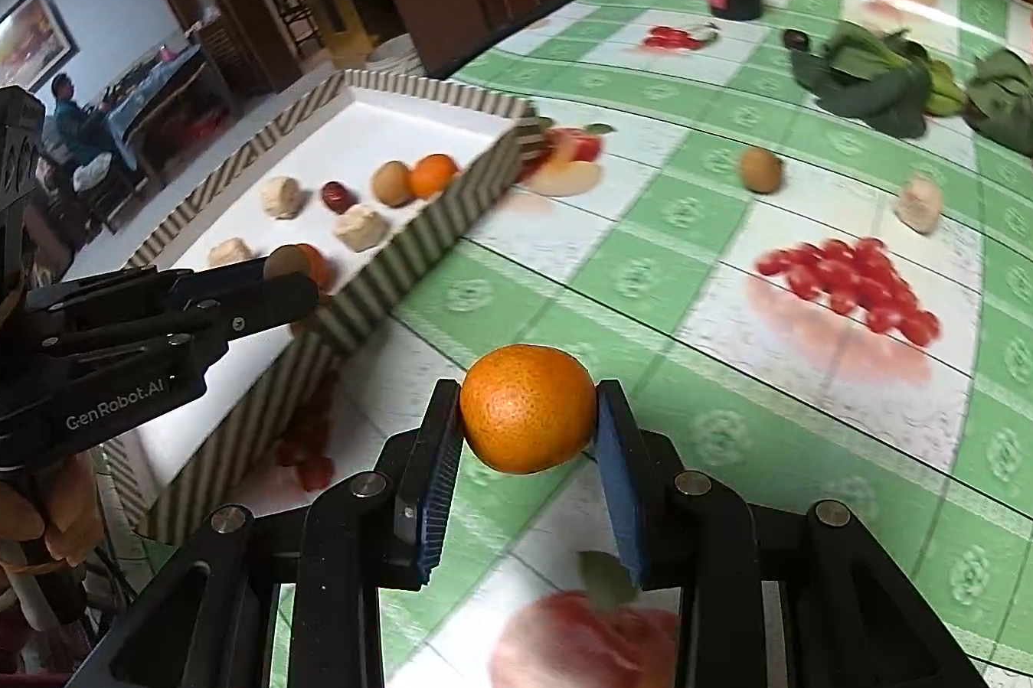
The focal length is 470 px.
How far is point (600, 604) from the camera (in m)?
0.126
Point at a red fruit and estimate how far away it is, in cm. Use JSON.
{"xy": [802, 282], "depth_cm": 18.6}
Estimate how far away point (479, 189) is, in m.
0.259
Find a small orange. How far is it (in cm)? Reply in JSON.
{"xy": [525, 399], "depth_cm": 10.3}
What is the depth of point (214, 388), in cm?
23.1
